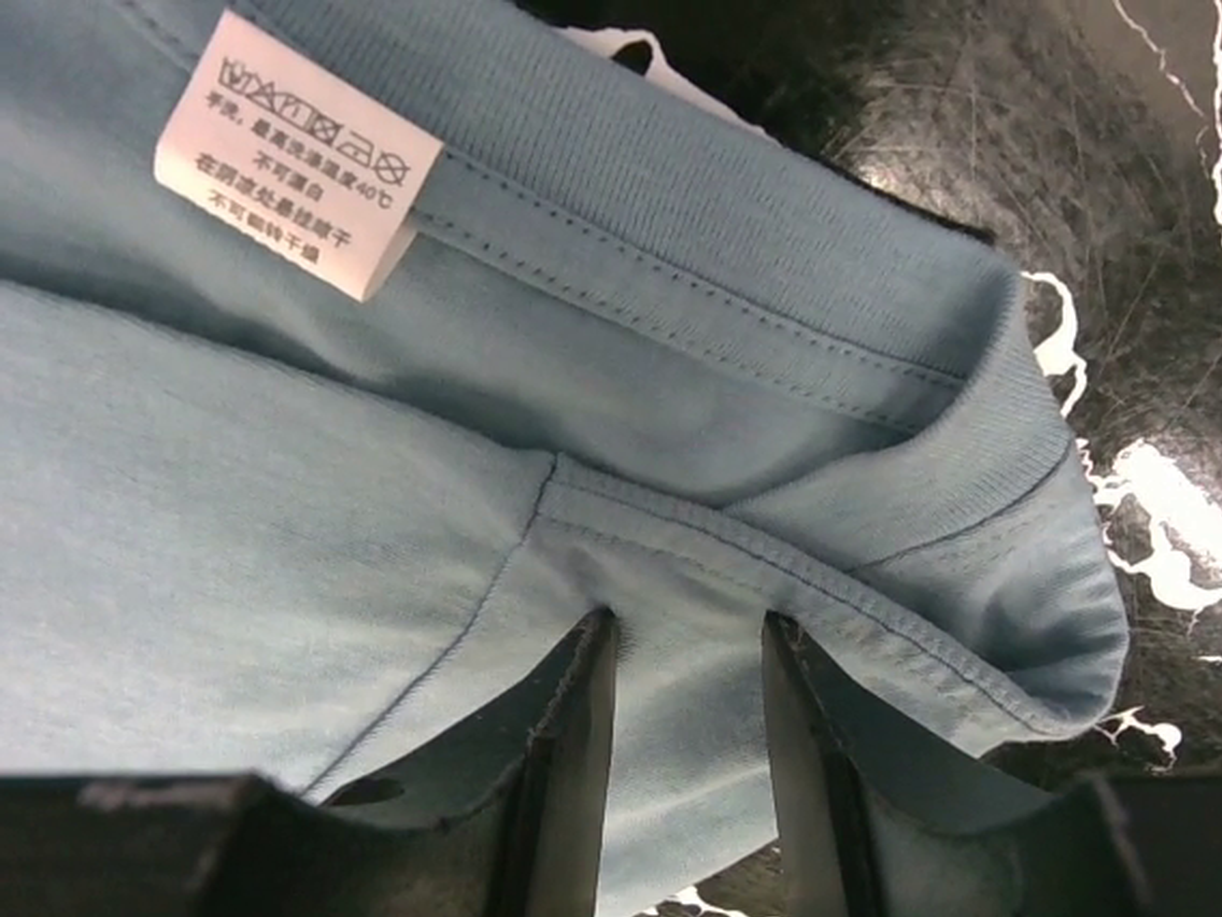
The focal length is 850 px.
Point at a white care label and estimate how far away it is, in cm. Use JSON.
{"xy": [274, 145], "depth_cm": 9.4}
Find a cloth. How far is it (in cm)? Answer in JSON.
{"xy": [668, 377], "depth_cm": 11.9}
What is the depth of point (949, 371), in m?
0.120
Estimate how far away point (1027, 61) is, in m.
0.100
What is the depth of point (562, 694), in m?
0.106
